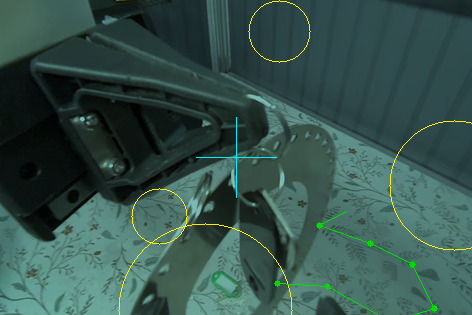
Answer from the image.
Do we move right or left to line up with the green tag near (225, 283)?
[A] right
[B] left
B
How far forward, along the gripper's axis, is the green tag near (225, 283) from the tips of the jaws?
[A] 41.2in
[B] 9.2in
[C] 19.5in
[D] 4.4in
B
